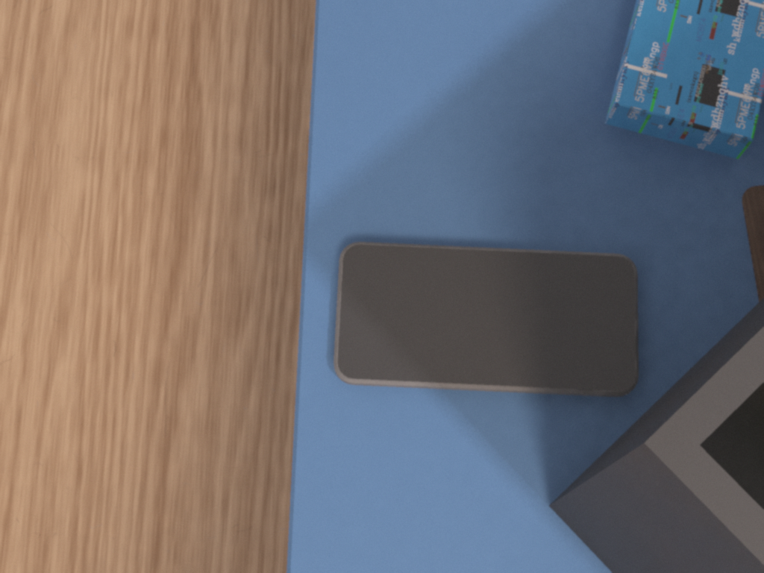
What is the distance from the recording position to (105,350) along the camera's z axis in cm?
129.5

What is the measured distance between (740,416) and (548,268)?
122 millimetres

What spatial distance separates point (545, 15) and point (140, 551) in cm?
75.7

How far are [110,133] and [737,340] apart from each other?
985mm

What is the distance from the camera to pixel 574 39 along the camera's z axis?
27.34 inches

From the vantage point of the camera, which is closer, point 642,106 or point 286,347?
point 642,106

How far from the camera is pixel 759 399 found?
0.64 m

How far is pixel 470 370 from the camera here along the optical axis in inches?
25.07

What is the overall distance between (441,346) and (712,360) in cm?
16.2

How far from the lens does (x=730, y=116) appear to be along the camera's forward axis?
0.65 m

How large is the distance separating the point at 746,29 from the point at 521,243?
165 mm

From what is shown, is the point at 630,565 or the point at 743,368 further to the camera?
the point at 630,565

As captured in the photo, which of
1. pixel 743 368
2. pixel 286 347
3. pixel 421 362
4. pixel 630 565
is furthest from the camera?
pixel 286 347

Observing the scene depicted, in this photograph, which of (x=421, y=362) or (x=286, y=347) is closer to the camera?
(x=421, y=362)

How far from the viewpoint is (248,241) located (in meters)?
1.33

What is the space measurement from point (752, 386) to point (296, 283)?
3.028 feet

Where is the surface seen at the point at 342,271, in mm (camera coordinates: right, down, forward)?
(-21, -8, 650)

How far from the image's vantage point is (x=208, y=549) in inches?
49.00

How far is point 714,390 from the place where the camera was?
1.375 ft

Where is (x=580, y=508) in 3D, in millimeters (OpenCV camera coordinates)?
(90, 100, 571)

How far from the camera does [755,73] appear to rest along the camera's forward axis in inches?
25.99

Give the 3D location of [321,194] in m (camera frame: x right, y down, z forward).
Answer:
(-0.032, -0.049, 0.669)

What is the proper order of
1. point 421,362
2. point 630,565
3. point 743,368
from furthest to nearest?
1. point 421,362
2. point 630,565
3. point 743,368
